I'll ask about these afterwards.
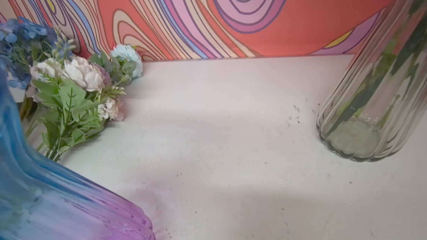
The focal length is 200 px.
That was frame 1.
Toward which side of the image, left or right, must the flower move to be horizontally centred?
Right.
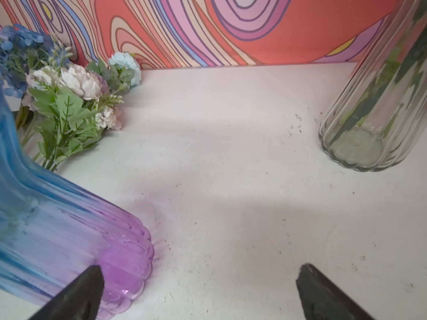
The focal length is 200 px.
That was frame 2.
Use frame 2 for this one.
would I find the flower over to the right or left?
Left.
